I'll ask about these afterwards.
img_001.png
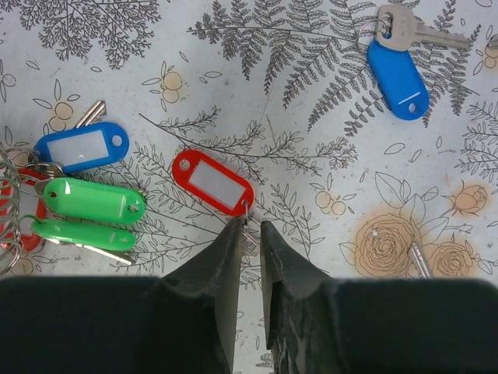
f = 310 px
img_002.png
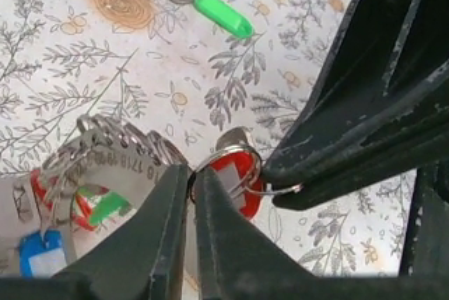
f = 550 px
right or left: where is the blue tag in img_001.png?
right

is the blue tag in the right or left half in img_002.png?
left

